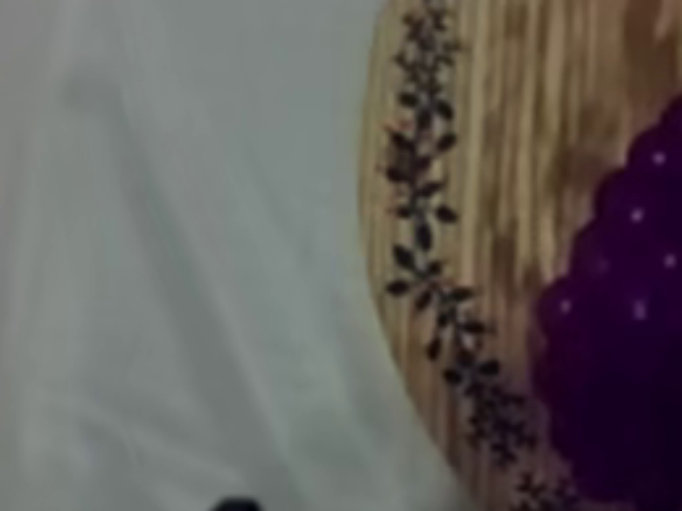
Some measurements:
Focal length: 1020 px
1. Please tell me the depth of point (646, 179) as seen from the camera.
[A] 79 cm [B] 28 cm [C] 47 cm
[B] 28 cm
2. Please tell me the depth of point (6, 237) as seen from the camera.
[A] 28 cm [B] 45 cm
[B] 45 cm
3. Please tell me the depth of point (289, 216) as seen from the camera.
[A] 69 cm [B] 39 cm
[B] 39 cm
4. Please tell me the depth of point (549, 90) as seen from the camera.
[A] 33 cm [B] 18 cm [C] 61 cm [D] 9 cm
[A] 33 cm
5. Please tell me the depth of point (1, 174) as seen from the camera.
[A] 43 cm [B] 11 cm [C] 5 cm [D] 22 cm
[A] 43 cm
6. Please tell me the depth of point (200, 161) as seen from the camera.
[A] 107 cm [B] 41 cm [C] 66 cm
[B] 41 cm
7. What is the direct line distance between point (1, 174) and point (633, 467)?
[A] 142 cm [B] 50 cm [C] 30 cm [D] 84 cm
[C] 30 cm
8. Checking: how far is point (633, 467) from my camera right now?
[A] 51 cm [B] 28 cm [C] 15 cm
[B] 28 cm
